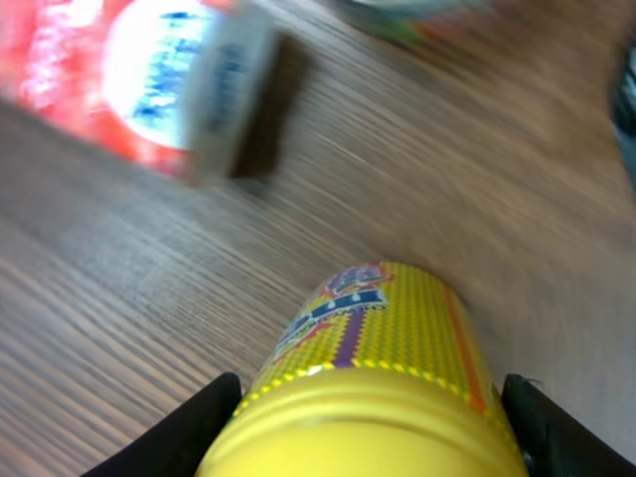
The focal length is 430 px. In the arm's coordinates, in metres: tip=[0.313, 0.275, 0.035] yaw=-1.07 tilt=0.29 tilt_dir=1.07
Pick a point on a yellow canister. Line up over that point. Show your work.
Yellow canister: pixel (371, 402)
Where the gripper would land: (395, 316)
Offset right in the image ≈ 0.005 m, ignoring height (the point only appears left of the landing spot because of the viewpoint)
Offset up in the image ≈ 0.018 m, ignoring height (the point only appears below the landing spot because of the viewpoint)
Image right, in the arm's axes = (cos(yaw), sin(yaw)) = (cos(-1.07), sin(-1.07)) = (0.480, -0.877)
Image up, in the arm's axes = (-sin(yaw), cos(yaw)) = (0.877, 0.480)
Move = offset right × image right + offset up × image up = 0.005 × (0.480, -0.877) + 0.018 × (0.877, 0.480) = (0.018, 0.004) m
Goal = tip + move = (0.313, 0.275) + (0.018, 0.004) = (0.331, 0.279) m
Distance to move = √(0.018² + 0.004²) = 0.018 m
Already lined up (within 0.02 m)? 0.018 < 0.02, so yes
